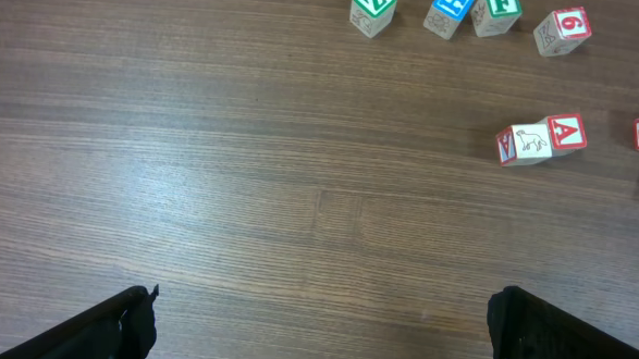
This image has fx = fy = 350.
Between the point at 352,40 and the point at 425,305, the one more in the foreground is the point at 425,305.
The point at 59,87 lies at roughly 13.4 inches from the camera.
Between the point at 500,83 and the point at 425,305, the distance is 8.5 inches.
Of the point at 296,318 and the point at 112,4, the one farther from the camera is the point at 112,4.
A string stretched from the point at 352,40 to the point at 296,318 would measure 10.2 inches.
